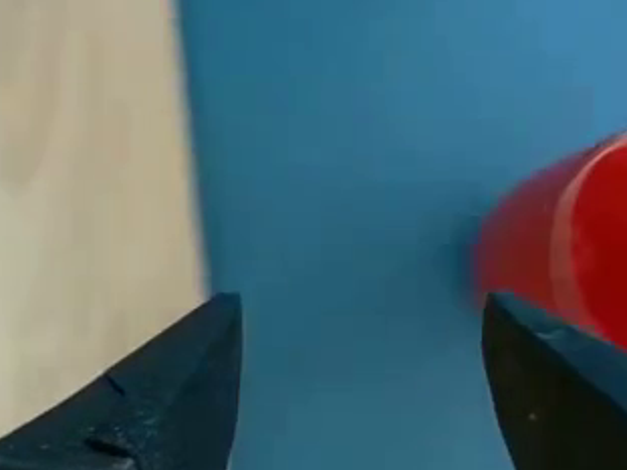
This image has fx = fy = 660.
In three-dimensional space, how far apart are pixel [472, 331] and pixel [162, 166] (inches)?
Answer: 6.5 in.
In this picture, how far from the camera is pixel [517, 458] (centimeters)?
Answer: 9.5 cm.
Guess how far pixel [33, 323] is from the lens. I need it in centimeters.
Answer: 23.9 cm.
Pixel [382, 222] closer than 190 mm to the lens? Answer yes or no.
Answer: No.
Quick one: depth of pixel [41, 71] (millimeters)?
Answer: 250 mm.
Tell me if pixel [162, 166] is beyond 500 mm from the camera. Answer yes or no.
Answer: No.
